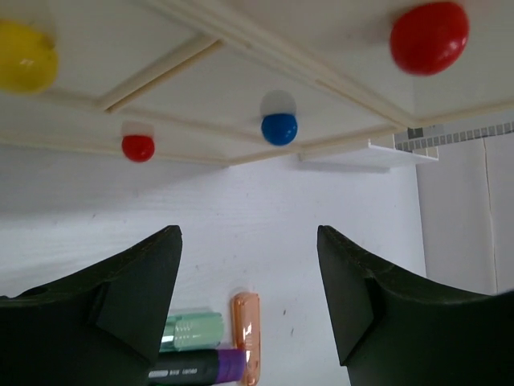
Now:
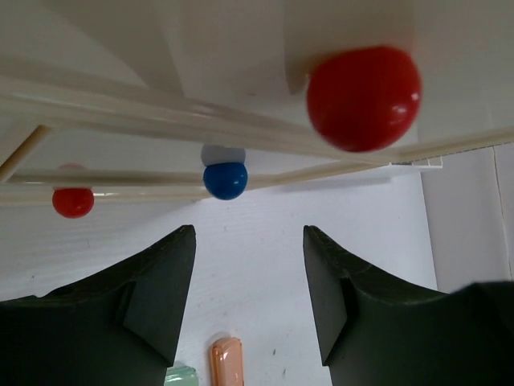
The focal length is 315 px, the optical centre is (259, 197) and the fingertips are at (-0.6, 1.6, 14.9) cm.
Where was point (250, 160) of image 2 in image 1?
[299, 115]
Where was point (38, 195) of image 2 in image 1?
[116, 139]
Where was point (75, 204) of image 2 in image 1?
[141, 150]
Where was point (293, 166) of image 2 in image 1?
[327, 130]
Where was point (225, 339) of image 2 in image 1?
[245, 293]
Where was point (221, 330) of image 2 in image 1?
[241, 285]
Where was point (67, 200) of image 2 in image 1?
[135, 146]
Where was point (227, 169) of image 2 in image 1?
[282, 120]
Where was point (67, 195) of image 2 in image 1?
[136, 141]
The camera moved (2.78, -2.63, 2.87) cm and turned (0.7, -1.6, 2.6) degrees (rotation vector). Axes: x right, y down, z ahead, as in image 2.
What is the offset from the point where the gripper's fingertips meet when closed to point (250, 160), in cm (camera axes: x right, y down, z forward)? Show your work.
Match in image 1: (299, 115)
Lens distortion: small
With the camera's turn undone = (299, 115) rotated by (-0.7, 1.6, -2.6) degrees = (304, 117)
Disparity in x = 304 - 250 = 54 px
Pixels from centre = 304 - 259 = 45 px
Depth = (focal length * move right - pixels from centre * move ahead) / disparity = (315 * 2.78 - 45 * 2.87) / 54 = (875.7 - 129.15) / 54 = 746.55 / 54 = 13.8 cm
Right of the camera = (x - centre x) * depth / focal length = (250 - 259) * 13.8 / 315 = -0.4 cm
Down from the camera = (y - centre y) * depth / focal length = (160 - 197) * 13.8 / 315 = -1.6 cm
From the fingertips = (right, down, depth) - fingertips = (-0.4, -1.6, 13.8) - (-0.6, 1.6, 14.9) = (0.2, -3.2, -1.1) cm
Between the fingers? no
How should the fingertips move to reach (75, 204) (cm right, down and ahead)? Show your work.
Match in image 1: (141, 150)
Lens distortion: small
With the camera's turn undone = (141, 150) rotated by (-0.7, 1.6, -2.6) degrees = (149, 160)
Disparity in x = 149 - 75 = 74 px
Pixels from centre = 149 - 259 = -110 px
Depth = (focal length * move right - pixels from centre * move ahead) / disparity = (315 * 2.78 - (-110) * 2.87) / 74 = (875.7 - (-315.7)) / 74 = 1191.4 / 74 = 16.1 cm
Right of the camera = (x - centre x) * depth / focal length = (75 - 259) * 16.1 / 315 = -9.4 cm
Down from the camera = (y - centre y) * depth / focal length = (204 - 197) * 16.1 / 315 = 0.4 cm
From the fingertips = (right, down, depth) - fingertips = (-9.4, 0.4, 16.1) - (-0.6, 1.6, 14.9) = (-8.8, -1.2, 1.2) cm
Between the fingers? no
